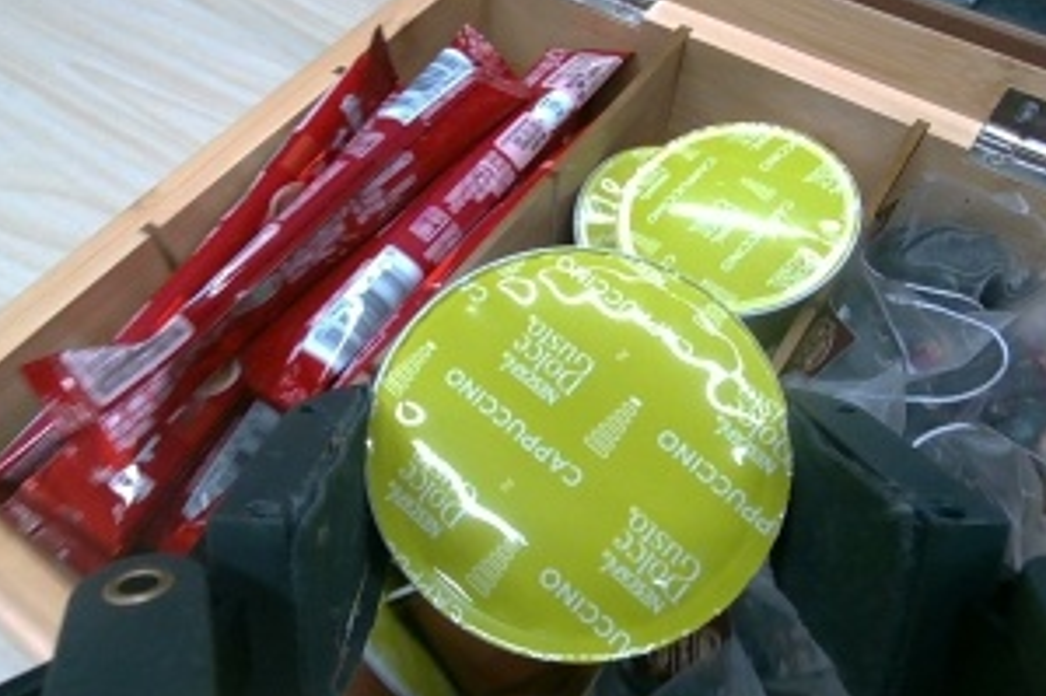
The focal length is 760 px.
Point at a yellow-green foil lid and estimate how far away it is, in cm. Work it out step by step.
Pixel: (578, 473)
Edges: (578, 250), (578, 659)
Size in pixels = 659 - 250 = 409 px
Actual size ~ 4.8 cm
Distance from the camera = focal length * actual size / size in pixels = 760 * 4.8 / 409 = 8.9 cm
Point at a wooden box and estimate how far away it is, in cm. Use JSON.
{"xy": [757, 50], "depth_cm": 21.2}
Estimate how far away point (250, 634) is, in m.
0.07
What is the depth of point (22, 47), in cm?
33.9
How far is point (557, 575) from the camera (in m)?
0.09
